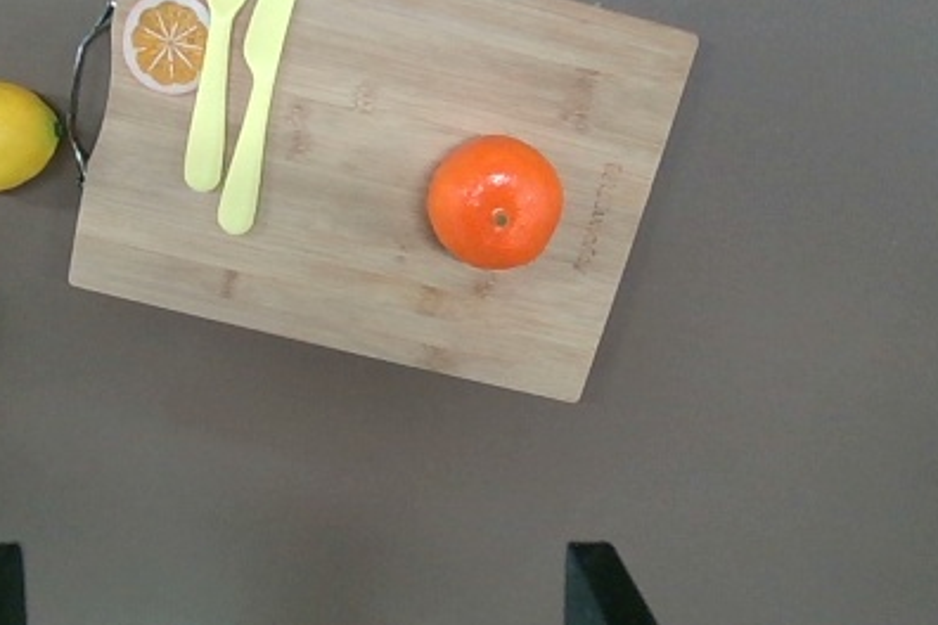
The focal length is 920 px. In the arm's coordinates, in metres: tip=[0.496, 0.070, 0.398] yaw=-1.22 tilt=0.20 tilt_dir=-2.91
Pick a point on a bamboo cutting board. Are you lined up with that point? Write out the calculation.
Bamboo cutting board: pixel (413, 58)
Going straight down, the gripper lands at: (352, 133)
Gap right in the image ≈ 0.036 m
Gap up in the image ≈ 0.043 m
Image right, in the arm's axes = (cos(yaw), sin(yaw)) = (cos(-1.22), sin(-1.22)) = (0.344, -0.939)
Image up, in the arm's axes = (-sin(yaw), cos(yaw)) = (0.939, 0.344)
Move = gap right * image right + gap up * image up = 0.036 * (0.344, -0.939) + 0.043 * (0.939, 0.344) = (0.053, -0.019) m
New position = tip + move = (0.496, 0.070) + (0.053, -0.019) = (0.549, 0.051) m
Distance to move = sqrt(0.053^2 + (-0.019)^2) = 0.056 m
Lined up (within 0.02 m)? 0.056 >= 0.02, so no
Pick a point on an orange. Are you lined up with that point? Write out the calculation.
Orange: pixel (493, 192)
Going straight down, the gripper lands at: (352, 133)
Gap right in the image ≈ 0.077 m
Gap up in the image ≈ -0.023 m
Image right, in the arm's axes = (cos(yaw), sin(yaw)) = (cos(-1.22), sin(-1.22)) = (0.344, -0.939)
Image up, in the arm's axes = (-sin(yaw), cos(yaw)) = (0.939, 0.344)
Move = gap right * image right + gap up * image up = 0.077 * (0.344, -0.939) + (-0.023) * (0.939, 0.344) = (0.005, -0.080) m
New position = tip + move = (0.496, 0.070) + (0.005, -0.080) = (0.501, -0.010) m
Distance to move = sqrt(0.005^2 + (-0.080)^2) = 0.080 m
Lined up (within 0.02 m)? 0.080 >= 0.02, so no
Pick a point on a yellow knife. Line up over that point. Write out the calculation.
Yellow knife: pixel (278, 3)
Going straight down, the gripper lands at: (352, 133)
Gap right in the image ≈ -0.040 m
Gap up in the image ≈ 0.076 m
Image right, in the arm's axes = (cos(yaw), sin(yaw)) = (cos(-1.22), sin(-1.22)) = (0.344, -0.939)
Image up, in the arm's axes = (-sin(yaw), cos(yaw)) = (0.939, 0.344)
Move = gap right * image right + gap up * image up = -0.040 * (0.344, -0.939) + 0.076 * (0.939, 0.344) = (0.058, 0.064) m
New position = tip + move = (0.496, 0.070) + (0.058, 0.064) = (0.554, 0.134) m
Distance to move = sqrt(0.058^2 + 0.064^2) = 0.086 m
Lined up before moving (within 0.02 m)? 0.086 >= 0.02, so no
